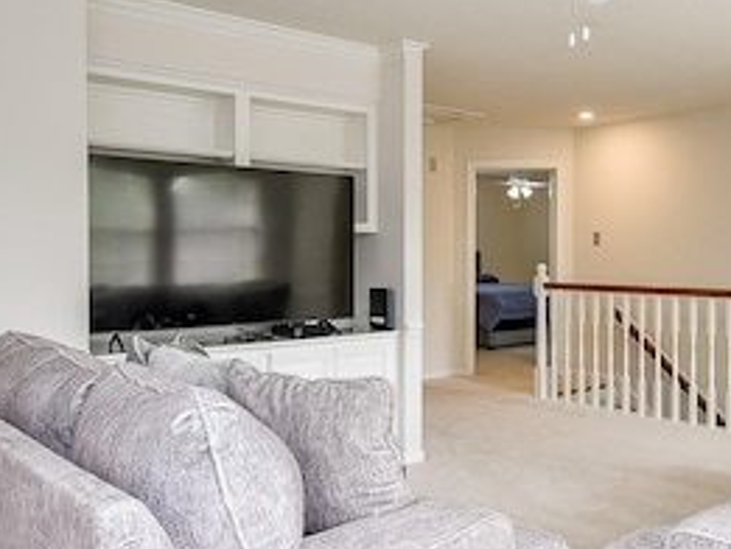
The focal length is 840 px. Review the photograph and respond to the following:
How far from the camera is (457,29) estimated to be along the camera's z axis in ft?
14.1

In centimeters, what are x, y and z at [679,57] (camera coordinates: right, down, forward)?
(183, -128, 463)

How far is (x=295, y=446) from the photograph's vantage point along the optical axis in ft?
6.40

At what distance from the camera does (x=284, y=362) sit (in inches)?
168

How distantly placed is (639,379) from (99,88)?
374 cm

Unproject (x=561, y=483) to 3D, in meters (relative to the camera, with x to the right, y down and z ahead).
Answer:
(0.96, 1.02, 4.00)

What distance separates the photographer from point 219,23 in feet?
14.4

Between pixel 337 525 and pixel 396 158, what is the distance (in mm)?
3035

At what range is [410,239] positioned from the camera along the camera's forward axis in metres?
4.66

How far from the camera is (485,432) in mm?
5197

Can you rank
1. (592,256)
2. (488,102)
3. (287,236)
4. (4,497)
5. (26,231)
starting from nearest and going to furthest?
(4,497) < (26,231) < (287,236) < (488,102) < (592,256)

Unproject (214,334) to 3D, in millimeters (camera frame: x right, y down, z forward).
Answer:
(-687, 294, 4378)

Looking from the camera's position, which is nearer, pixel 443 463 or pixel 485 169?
pixel 443 463

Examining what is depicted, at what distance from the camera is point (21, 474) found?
5.73 feet

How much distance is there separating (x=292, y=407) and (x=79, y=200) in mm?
2134

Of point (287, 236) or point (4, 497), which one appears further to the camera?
point (287, 236)

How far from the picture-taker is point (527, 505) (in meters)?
3.70

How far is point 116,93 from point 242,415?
2.99 metres

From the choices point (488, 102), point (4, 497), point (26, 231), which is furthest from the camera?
point (488, 102)

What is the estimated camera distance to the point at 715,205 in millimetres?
6235

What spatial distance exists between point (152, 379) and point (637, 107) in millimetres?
5324

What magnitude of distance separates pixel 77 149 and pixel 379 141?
1640mm
